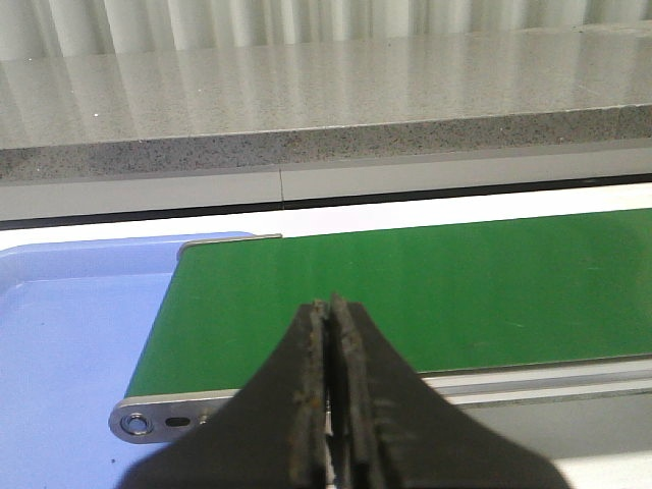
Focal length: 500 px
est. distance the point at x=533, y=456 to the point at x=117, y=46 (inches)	45.1
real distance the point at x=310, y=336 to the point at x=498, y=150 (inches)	20.2
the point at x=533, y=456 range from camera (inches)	2.4
